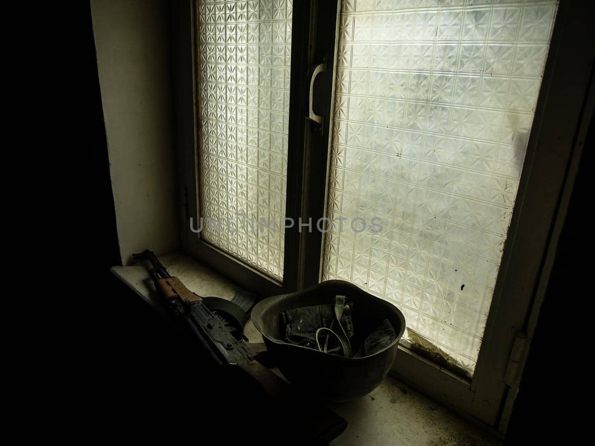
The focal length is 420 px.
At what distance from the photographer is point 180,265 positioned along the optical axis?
5.28ft

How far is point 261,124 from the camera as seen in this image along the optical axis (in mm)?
1201

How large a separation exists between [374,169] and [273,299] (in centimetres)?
38

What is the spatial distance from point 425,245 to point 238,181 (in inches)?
25.3

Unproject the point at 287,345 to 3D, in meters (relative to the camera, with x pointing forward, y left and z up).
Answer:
(0.83, 0.02, -0.24)

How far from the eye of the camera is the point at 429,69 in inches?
32.5

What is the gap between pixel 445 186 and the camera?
0.85 metres

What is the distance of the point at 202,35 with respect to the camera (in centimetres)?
133

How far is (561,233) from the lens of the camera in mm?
562

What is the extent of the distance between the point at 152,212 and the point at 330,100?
2.97 feet

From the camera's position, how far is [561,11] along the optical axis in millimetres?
653

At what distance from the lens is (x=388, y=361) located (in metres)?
0.85

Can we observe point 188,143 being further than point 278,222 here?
Yes

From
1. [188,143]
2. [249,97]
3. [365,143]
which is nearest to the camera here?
[365,143]

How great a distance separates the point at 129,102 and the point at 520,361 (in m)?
1.35

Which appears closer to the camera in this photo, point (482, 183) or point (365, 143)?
point (482, 183)

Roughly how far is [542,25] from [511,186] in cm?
27

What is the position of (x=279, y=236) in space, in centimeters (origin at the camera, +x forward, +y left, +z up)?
(125, 5, -4)

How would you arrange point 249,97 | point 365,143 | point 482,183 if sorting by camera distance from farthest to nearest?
point 249,97
point 365,143
point 482,183

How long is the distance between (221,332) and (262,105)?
2.09ft

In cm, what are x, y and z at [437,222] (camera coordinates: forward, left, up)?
(89, -29, 0)

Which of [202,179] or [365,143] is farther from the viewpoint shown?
[202,179]

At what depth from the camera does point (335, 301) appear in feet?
3.28
